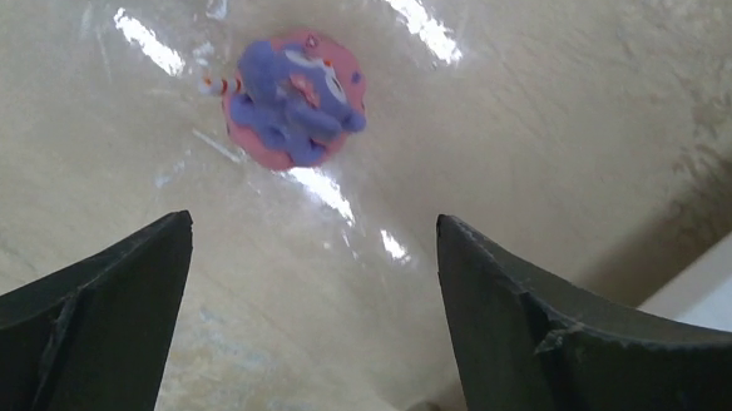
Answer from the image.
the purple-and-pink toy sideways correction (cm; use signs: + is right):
-0.8
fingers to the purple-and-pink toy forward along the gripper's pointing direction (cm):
4.9
